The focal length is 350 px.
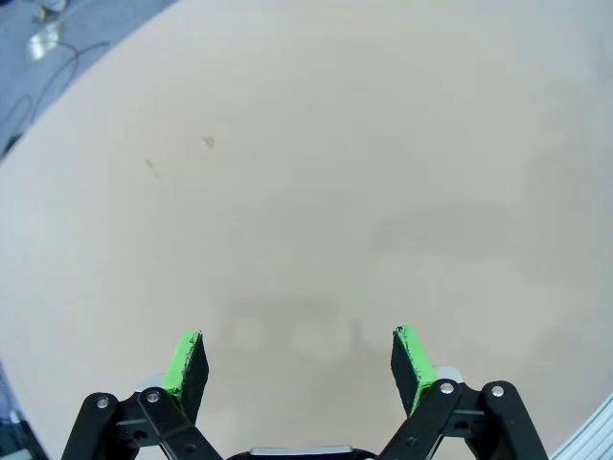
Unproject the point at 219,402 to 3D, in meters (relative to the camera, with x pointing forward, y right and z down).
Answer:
(0.252, -0.070, 0.135)

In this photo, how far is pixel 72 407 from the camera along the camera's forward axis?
0.876 feet

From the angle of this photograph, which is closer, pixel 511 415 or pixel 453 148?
pixel 511 415

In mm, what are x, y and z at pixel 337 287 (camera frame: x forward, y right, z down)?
(255, 23, 39)

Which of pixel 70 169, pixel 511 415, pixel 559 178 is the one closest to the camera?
pixel 511 415

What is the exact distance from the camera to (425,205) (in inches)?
10.04

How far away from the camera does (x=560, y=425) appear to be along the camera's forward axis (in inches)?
8.31

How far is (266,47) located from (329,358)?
0.277 meters

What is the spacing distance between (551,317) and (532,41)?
0.273 metres

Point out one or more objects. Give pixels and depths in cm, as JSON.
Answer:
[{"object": "bare desk", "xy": [306, 144], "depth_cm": 27.3}]

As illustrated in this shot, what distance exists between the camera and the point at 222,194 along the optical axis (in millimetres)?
275

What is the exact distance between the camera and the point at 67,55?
4.941ft

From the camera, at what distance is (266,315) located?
10.16 inches

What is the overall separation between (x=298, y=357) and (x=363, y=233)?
106 mm

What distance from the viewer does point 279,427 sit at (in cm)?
24.4

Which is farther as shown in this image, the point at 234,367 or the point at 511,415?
the point at 234,367

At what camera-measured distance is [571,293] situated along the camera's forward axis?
22.9 cm

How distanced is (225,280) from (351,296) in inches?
3.88
